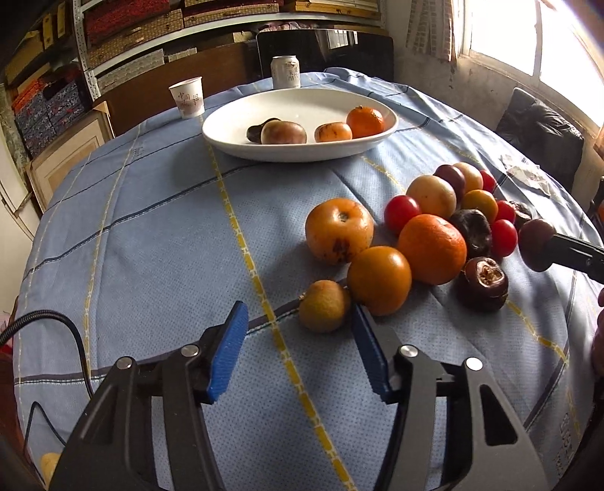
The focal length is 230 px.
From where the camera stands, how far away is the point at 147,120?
430 mm

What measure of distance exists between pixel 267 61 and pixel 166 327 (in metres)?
1.324

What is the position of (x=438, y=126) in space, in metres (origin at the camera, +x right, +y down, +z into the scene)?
(0.230, -0.201, 0.291)

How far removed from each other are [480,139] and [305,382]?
0.468 metres

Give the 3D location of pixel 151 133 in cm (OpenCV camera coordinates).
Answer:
(-31.2, -24.5, 37.7)

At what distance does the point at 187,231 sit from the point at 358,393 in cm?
17.7

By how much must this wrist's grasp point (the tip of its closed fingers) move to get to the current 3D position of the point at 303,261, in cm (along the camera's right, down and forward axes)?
(0.3, -2.6, 2.8)

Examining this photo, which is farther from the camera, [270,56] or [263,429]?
[270,56]

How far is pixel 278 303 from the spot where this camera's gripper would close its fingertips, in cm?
1.6

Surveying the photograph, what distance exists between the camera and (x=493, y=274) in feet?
0.378

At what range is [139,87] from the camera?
76.3cm

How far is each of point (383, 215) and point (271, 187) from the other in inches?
4.10

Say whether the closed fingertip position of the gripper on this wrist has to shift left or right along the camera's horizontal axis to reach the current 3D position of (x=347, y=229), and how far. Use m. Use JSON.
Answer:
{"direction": "right", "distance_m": 0.029}

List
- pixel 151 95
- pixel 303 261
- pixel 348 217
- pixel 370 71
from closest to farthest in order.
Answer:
pixel 348 217 < pixel 303 261 < pixel 151 95 < pixel 370 71

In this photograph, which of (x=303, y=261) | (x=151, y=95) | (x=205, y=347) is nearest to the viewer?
(x=205, y=347)

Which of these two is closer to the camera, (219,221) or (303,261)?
(303,261)

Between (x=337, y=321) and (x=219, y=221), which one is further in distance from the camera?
(x=219, y=221)

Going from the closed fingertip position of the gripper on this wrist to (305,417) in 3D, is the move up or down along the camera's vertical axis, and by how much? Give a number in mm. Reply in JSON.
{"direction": "down", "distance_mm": 51}

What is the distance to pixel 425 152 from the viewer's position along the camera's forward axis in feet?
0.839

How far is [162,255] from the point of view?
6.69 inches

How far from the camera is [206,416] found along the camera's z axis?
9.6 centimetres

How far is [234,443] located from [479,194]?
25.0 cm

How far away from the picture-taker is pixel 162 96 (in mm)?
868

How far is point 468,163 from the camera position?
23.8 cm

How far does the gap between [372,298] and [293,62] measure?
0.531m

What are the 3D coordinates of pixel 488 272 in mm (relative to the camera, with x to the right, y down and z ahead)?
(128, 16, 117)

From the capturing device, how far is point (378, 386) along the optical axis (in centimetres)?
7.1
